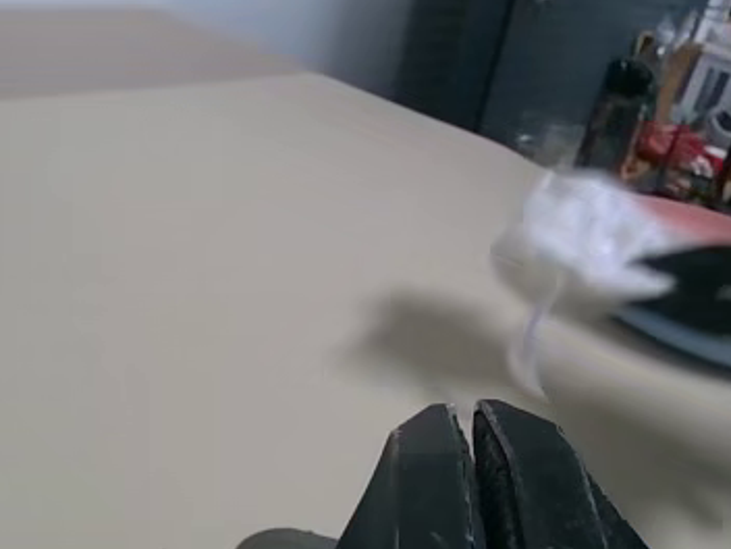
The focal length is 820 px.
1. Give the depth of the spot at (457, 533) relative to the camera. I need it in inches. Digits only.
2.6
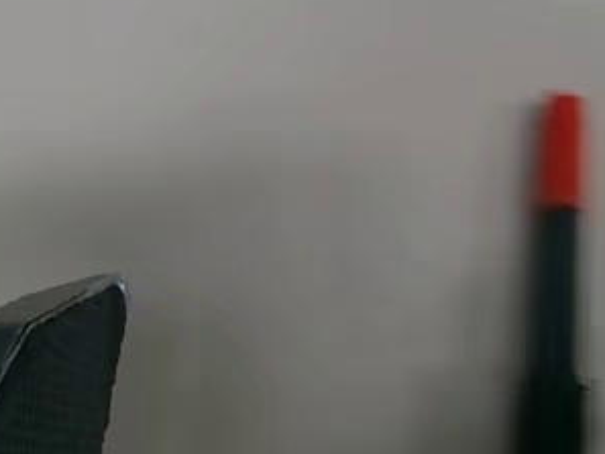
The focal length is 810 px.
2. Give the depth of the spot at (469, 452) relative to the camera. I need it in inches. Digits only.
5.6
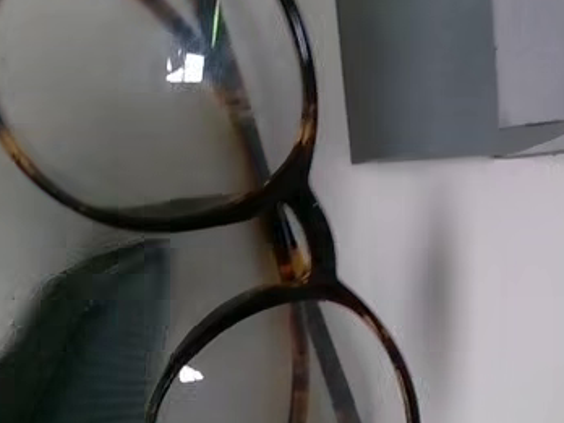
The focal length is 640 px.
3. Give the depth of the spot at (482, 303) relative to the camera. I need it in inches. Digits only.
6.9
